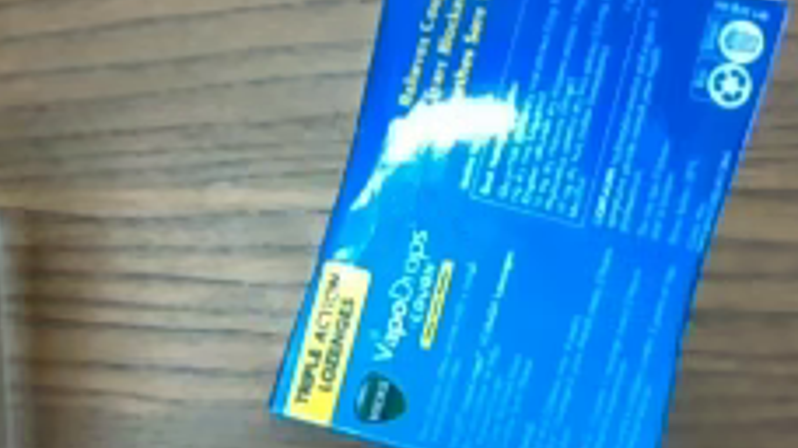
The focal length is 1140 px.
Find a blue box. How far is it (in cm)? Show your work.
Pixel: (572, 64)
Edges: (353, 159), (700, 255)
Apparent size = √((700 − 353)² + (255 − 159)²) = 360 px
True size ≈ 7.4 cm
Distance from the camera = focal length × true size ÷ apparent size = 1140 × 7.4 ÷ 360 = 23.4 cm
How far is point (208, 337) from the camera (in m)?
0.278
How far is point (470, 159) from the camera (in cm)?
23.9
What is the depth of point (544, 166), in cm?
23.7
